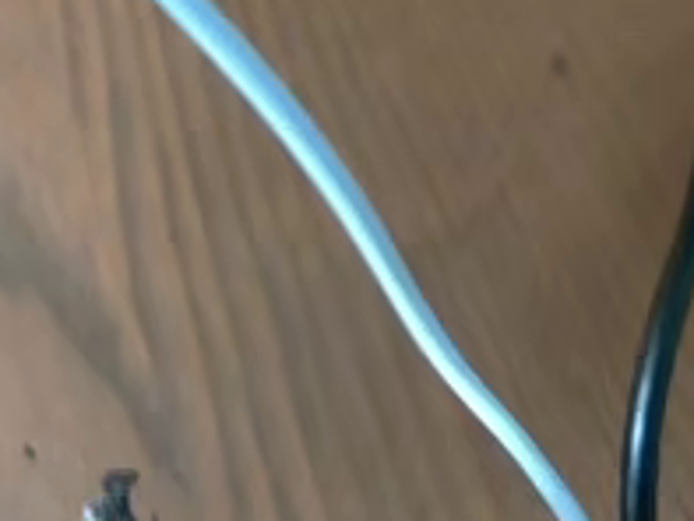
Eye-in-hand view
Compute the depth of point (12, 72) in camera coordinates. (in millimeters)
Roughly 278 mm.

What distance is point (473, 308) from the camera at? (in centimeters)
Estimated at 22.2 cm.

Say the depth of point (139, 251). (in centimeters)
Roughly 24.7 cm.

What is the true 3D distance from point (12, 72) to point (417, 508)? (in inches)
5.7 in

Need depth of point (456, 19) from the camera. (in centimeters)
I'd estimate 25.5 cm.

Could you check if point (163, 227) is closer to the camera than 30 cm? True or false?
true

